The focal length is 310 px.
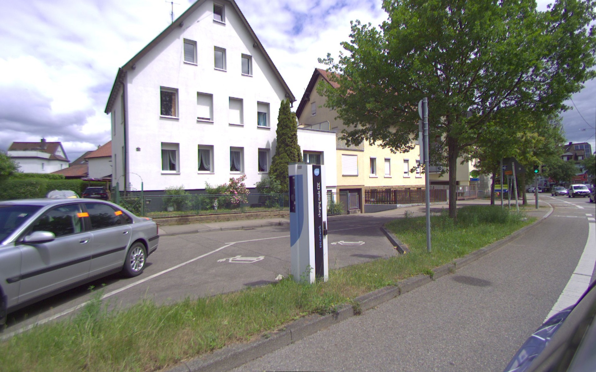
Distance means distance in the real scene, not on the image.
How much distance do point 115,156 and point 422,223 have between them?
2023 cm

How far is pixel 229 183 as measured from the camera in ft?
60.8

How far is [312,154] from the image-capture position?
2234 centimetres

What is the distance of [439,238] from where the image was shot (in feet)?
27.0

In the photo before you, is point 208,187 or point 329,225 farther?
point 208,187

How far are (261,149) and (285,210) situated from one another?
493cm

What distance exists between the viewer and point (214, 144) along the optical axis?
18108 mm

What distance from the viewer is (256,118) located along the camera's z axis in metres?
19.7

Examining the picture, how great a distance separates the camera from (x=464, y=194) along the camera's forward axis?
3550cm

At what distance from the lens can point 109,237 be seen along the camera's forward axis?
493 centimetres

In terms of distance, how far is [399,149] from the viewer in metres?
15.5

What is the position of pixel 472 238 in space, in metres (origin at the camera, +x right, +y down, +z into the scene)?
(4.41, 1.33, 7.62)

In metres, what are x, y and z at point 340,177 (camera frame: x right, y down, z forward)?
(3.55, -0.37, 23.41)

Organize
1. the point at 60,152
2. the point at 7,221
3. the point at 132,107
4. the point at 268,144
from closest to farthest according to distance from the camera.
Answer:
1. the point at 7,221
2. the point at 132,107
3. the point at 268,144
4. the point at 60,152

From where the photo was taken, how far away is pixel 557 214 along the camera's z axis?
15.8 m

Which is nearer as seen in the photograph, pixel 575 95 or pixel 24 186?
pixel 575 95

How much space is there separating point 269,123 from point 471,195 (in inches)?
1097

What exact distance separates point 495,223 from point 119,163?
19450 millimetres

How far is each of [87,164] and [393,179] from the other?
39073 millimetres

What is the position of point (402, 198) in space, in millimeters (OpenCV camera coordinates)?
(8424, 1180, 23885)

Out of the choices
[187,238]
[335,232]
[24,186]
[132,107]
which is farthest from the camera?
[24,186]

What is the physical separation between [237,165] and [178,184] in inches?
157

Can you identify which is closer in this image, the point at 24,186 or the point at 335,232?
the point at 335,232
